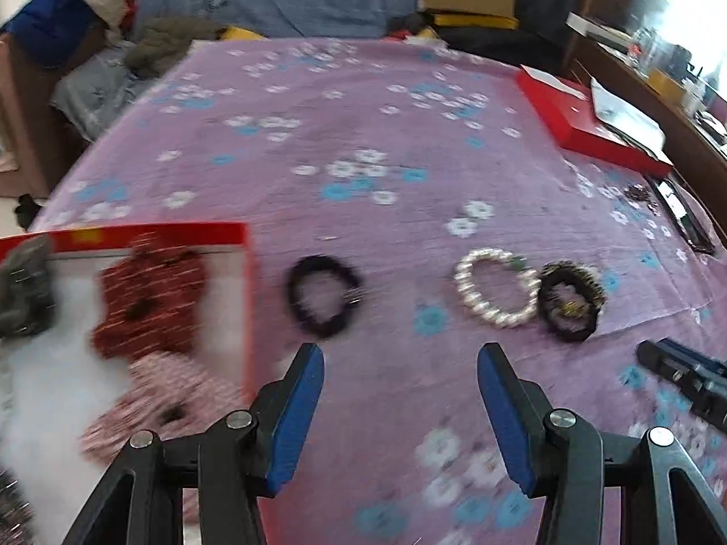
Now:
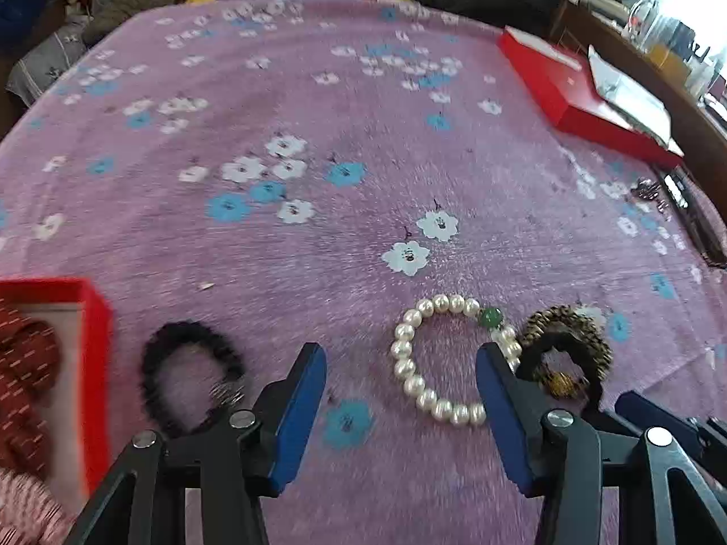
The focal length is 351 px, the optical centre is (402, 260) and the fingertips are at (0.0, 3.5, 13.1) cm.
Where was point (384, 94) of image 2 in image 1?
[433, 121]
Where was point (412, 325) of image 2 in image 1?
[467, 264]
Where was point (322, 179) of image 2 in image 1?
[399, 178]
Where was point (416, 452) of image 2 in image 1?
[475, 340]
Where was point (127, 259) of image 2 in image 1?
[263, 221]
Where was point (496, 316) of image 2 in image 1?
[522, 262]
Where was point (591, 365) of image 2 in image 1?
[590, 298]
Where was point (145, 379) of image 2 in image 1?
[289, 291]
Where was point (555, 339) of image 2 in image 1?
[564, 277]
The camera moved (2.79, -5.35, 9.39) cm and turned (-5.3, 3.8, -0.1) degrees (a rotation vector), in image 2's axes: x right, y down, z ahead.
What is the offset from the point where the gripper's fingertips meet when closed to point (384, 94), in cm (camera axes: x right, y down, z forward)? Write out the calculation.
Match in image 1: (433, 121)
Lens distortion: too large to triangulate
Depth ≈ 29.0 cm
Right of the camera ≈ -1.6 cm
Down from the camera ≈ -15.0 cm
Offset = (right, down, depth) - fingertips = (-1.6, -15.0, 29.0) - (0.0, 3.5, 13.1) = (-1.6, -18.5, 15.9) cm
Is that point where the fingertips would close? no
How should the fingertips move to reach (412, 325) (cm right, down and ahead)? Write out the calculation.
Match in image 1: (467, 264)
Lens distortion: small
Without the rotation = (467, 264) rotated by (5.3, -3.8, 0.1) degrees = (443, 232)
Parallax in y = 232 - 325 = -93 px
Pixels from centre = 232 - 260 = -28 px
Depth = (focal length × move down - pixels from centre × move ahead) / parallax = (351 × (-5.35) - (-28) × 9.39) / (-93) = (-1877.85 - (-262.92)) / (-93) = -1614.93 / (-93) = 17.4 cm
Right of the camera = (x - centre x) × depth / focal length = (412 - 402) × 17.4 / 351 = 0.5 cm
Down from the camera = (y - centre y) × depth / focal length = (325 - 260) × 17.4 / 351 = 3.2 cm
Offset = (right, down, depth) - fingertips = (0.5, 3.2, 17.4) - (0.0, 3.5, 13.1) = (0.5, -0.3, 4.3) cm
Is that point where the fingertips would close? no
